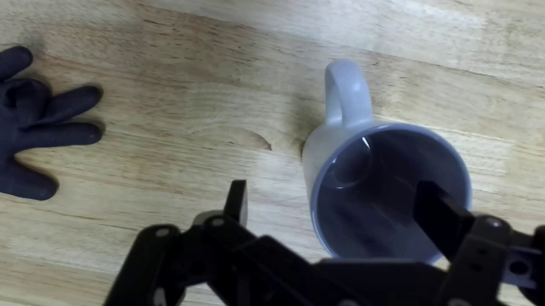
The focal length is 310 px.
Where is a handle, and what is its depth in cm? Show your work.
Position in the image: (349, 107)
Edges: (347, 59), (349, 126)
Span in the image = √((349 − 347)² + (126 − 59)²) = 67 px
Actual span ≈ 3.9 cm
Depth = focal length × actual span ÷ span in the image = 310 × 3.9 ÷ 67 = 18.0 cm
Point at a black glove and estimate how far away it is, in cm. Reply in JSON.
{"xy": [32, 111], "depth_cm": 25.6}
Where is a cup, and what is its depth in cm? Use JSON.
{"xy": [369, 156], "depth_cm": 28.1}
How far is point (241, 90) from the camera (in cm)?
27.6
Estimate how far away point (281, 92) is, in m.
0.277
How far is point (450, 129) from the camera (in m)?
0.285
